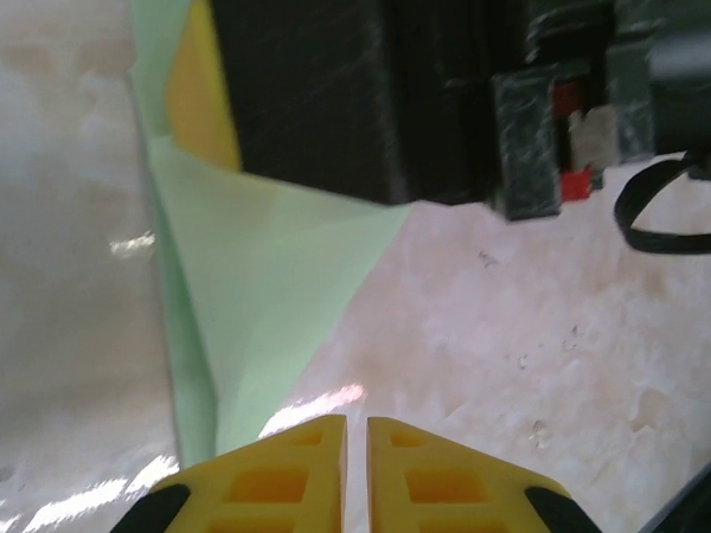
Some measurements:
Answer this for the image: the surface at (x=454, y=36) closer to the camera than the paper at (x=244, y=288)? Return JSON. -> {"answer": true}
